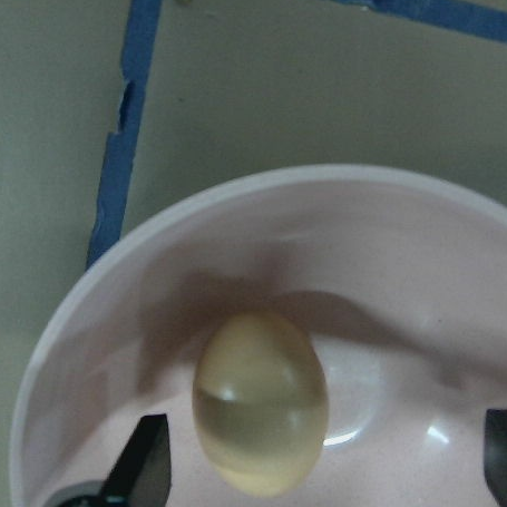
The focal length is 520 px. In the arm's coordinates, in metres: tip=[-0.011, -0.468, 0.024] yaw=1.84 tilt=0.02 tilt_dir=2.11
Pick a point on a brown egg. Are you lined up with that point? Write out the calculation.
Brown egg: at (260, 418)
Spot straight below the gripper: (322, 426)
Gap right in the image ≈ -0.018 m
Gap up in the image ≈ 0.008 m
Image right, in the arm's axes = (cos(yaw), sin(yaw)) = (cos(1.84), sin(1.84)) = (-0.266, 0.964)
Image up, in the arm's axes = (-sin(yaw), cos(yaw)) = (-0.964, -0.266)
Move = gap right × image right + gap up × image up = -0.018 × (-0.266, 0.964) + 0.008 × (-0.964, -0.266) = (-0.003, -0.019) m
New position = tip + move = (-0.011, -0.468) + (-0.003, -0.019) = (-0.014, -0.487) m
Length of the move = √((-0.003)² + (-0.019)²) = 0.019 m
Lined up (within 0.02 m)? 0.019 < 0.02, so yes
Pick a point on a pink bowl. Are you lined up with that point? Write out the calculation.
Pink bowl: at (423, 262)
Spot straight below the gripper: (322, 426)
Gap right in the image ≈ 0.032 m
Gap up in the image ≈ 0.050 m
Image right, in the arm's axes = (cos(yaw), sin(yaw)) = (cos(1.84), sin(1.84)) = (-0.266, 0.964)
Image up, in the arm's axes = (-sin(yaw), cos(yaw)) = (-0.964, -0.266)
Move = gap right × image right + gap up × image up = 0.032 × (-0.266, 0.964) + 0.050 × (-0.964, -0.266) = (-0.057, 0.018) m
New position = tip + move = (-0.011, -0.468) + (-0.057, 0.018) = (-0.068, -0.450) m
Length of the move = √((-0.057)² + 0.018²) = 0.060 m
Lined up (within 0.02 m)? 0.060 ≥ 0.02, so no
